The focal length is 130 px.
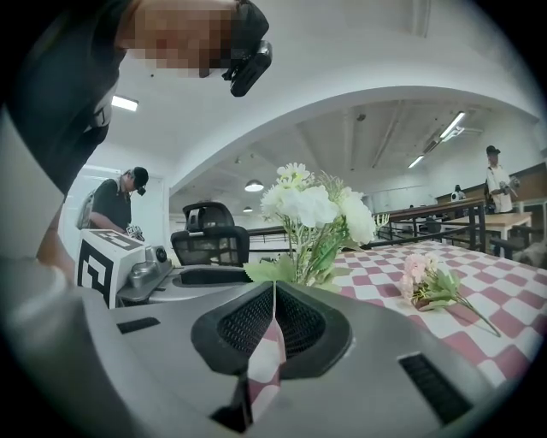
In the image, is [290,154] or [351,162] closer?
[290,154]

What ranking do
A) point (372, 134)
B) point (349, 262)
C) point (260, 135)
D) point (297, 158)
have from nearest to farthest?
point (349, 262), point (260, 135), point (372, 134), point (297, 158)

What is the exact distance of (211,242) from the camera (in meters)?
0.63

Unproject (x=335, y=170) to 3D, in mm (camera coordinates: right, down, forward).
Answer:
(2849, -2188, 5497)

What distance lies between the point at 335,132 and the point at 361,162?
8.460 feet

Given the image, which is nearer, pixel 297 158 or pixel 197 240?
pixel 197 240

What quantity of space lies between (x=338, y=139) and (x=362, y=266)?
432.7 centimetres

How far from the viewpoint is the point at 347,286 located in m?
0.37

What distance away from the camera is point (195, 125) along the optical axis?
214.4 centimetres

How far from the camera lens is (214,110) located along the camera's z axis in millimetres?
1857

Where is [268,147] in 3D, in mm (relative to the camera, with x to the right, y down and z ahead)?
(-172, -2155, 3683)

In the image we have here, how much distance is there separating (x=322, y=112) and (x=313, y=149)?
3.23 metres

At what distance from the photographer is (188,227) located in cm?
58.6

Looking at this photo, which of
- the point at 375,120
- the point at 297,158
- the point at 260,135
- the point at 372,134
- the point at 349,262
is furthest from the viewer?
the point at 297,158

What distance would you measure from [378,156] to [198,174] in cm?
604.6

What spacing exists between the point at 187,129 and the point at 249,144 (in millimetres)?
2054

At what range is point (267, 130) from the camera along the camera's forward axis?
54.84 inches

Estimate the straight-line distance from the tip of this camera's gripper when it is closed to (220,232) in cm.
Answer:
57.3

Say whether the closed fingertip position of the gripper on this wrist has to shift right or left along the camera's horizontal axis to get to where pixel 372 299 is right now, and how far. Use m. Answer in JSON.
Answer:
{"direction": "right", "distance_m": 0.269}

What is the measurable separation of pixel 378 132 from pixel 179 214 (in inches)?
313.46

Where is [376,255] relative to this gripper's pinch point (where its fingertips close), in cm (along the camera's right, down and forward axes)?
(57.1, 15.6, 48.3)

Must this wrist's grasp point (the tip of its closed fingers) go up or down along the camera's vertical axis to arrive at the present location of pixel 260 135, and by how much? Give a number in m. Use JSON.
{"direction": "up", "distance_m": 1.091}

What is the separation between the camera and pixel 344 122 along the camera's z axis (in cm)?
276.4

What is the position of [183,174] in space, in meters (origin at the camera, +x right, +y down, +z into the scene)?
(-1.809, -0.864, 2.182)

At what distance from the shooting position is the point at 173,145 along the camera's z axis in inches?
98.34

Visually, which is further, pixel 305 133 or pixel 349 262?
pixel 305 133

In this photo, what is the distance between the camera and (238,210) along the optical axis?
272.39 inches
